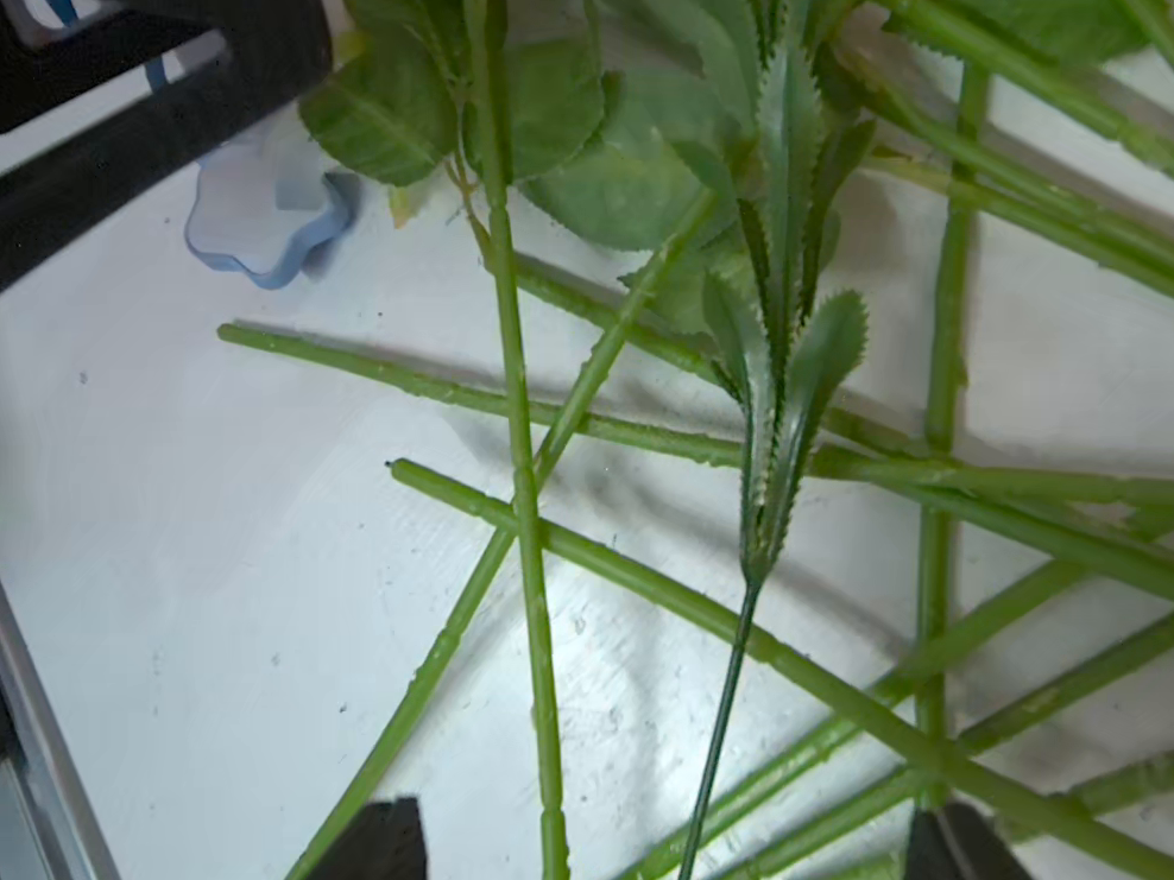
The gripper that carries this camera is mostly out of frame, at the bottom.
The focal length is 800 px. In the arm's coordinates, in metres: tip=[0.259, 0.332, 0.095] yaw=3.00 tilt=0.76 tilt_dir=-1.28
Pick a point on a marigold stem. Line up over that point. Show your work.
Marigold stem: pixel (782, 378)
Spot straight below the gripper: (827, 731)
Offset right in the picture ≈ 0.002 m
Offset up in the picture ≈ 0.064 m
Picture right, in the arm's axes = (cos(yaw), sin(yaw)) = (cos(3.00), sin(3.00)) = (-0.990, 0.141)
Picture up, in the arm's axes = (-sin(yaw), cos(yaw)) = (-0.141, -0.990)
Move = offset right * picture right + offset up * picture up = 0.002 * (-0.990, 0.141) + 0.064 * (-0.141, -0.990) = (-0.011, -0.063) m
New position = tip + move = (0.259, 0.332) + (-0.011, -0.063) = (0.248, 0.269) m
Length of the move = sqrt((-0.011)^2 + (-0.063)^2) = 0.064 m
Lined up before moving (within 0.02 m)? 0.064 >= 0.02, so no
